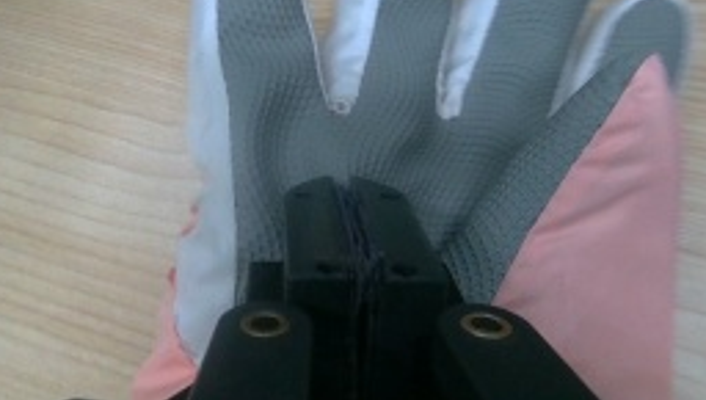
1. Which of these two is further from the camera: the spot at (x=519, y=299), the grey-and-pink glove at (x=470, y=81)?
My answer is the grey-and-pink glove at (x=470, y=81).
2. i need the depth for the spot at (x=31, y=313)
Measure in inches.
It's about 6.4 inches away.
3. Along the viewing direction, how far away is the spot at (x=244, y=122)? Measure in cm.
10.6 centimeters from the camera.
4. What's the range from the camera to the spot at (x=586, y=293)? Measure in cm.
It's roughly 13.8 centimeters from the lens.
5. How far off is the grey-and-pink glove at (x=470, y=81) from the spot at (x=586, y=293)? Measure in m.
That's roughly 0.059 meters.
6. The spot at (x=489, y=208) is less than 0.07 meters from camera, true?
No
